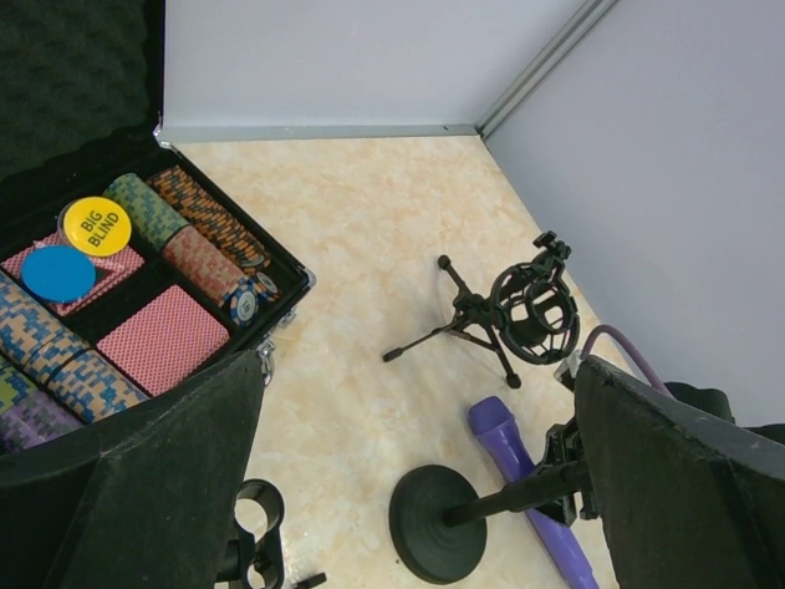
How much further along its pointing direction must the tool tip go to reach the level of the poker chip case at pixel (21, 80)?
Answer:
roughly 28.5 cm
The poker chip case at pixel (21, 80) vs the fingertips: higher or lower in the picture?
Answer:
higher
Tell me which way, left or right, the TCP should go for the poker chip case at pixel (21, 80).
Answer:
left
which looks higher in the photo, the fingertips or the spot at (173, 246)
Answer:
the spot at (173, 246)
